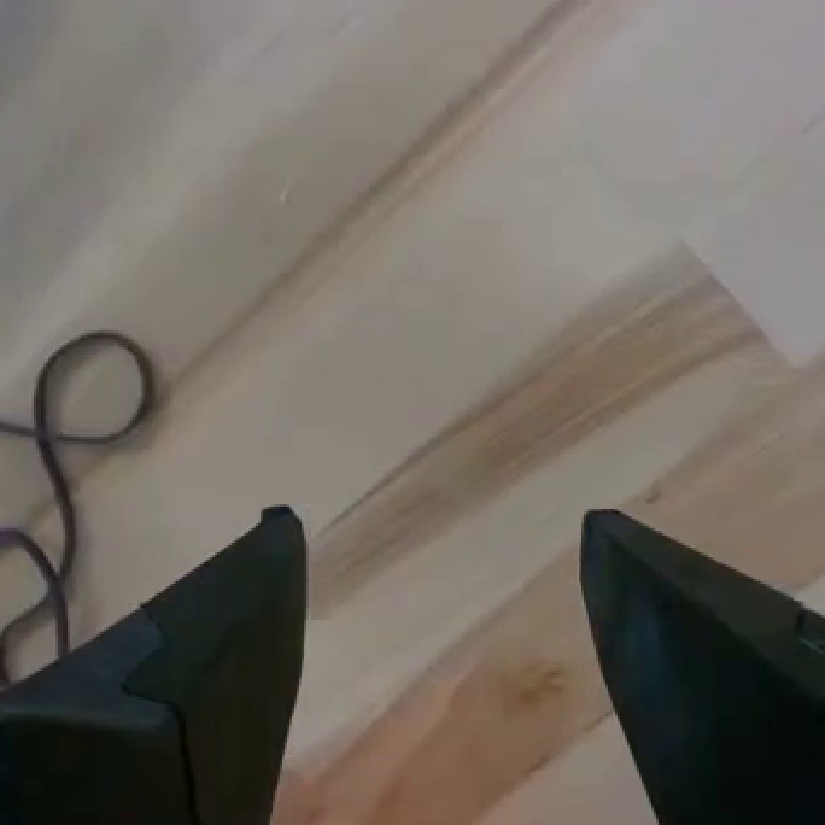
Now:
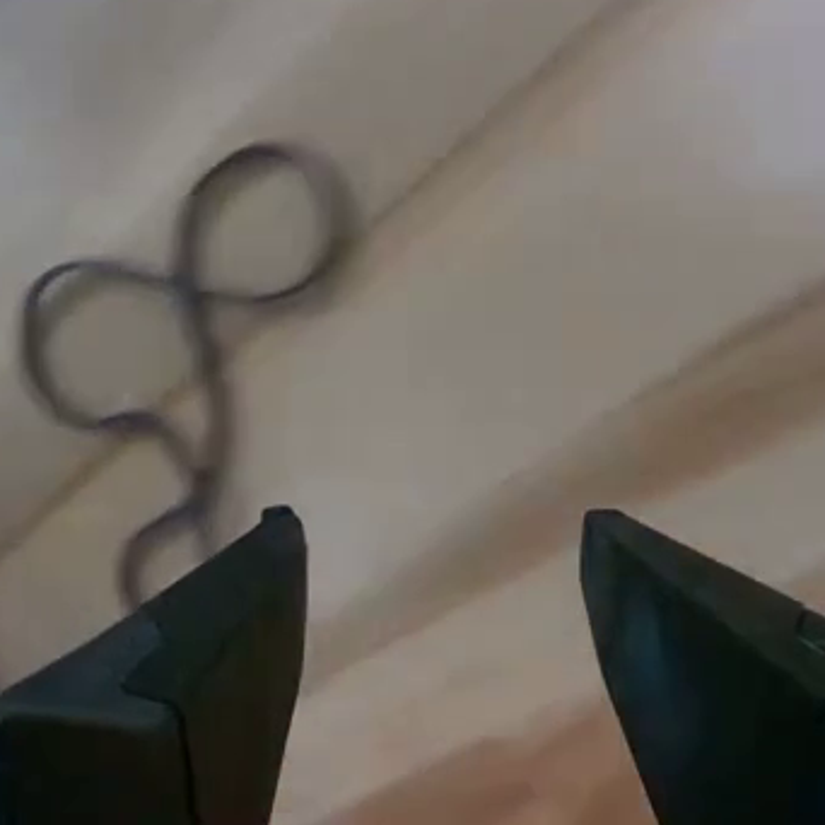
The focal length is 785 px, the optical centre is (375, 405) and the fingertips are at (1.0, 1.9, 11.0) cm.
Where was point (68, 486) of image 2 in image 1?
out of view
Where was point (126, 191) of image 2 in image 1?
out of view
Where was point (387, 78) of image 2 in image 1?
[179, 287]
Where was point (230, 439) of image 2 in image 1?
[80, 548]
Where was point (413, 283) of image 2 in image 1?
[207, 424]
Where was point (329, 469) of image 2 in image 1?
[157, 565]
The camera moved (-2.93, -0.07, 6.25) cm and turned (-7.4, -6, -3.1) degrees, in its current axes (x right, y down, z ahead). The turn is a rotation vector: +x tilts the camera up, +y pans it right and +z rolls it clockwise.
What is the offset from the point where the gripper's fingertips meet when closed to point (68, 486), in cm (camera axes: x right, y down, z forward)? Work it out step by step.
Match in image 1: out of view, so can't triangulate
Depth by eye ≈ 18.2 cm
Right of the camera = (x - centre x) * depth / focal length = (68 - 375) * 18.2 / 785 = -7.1 cm
Down from the camera = (y - centre y) * depth / focal length = (486 - 405) * 18.2 / 785 = 1.9 cm
Offset = (right, down, depth) - fingertips = (-7.1, 1.9, 18.2) - (1.0, 1.9, 11.0) = (-8.1, 0.0, 7.2) cm
Would the fingertips close on that exact spot? no
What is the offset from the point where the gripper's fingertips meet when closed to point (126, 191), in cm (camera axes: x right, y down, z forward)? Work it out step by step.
Match in image 1: out of view, so can't triangulate
Depth by eye ≈ 15.7 cm
Right of the camera = (x - centre x) * depth / focal length = (126 - 375) * 15.7 / 785 = -5.0 cm
Down from the camera = (y - centre y) * depth / focal length = (191 - 405) * 15.7 / 785 = -4.3 cm
Offset = (right, down, depth) - fingertips = (-5.0, -4.3, 15.7) - (1.0, 1.9, 11.0) = (-6.0, -6.2, 4.7) cm
Would the fingertips close on that exact spot? no
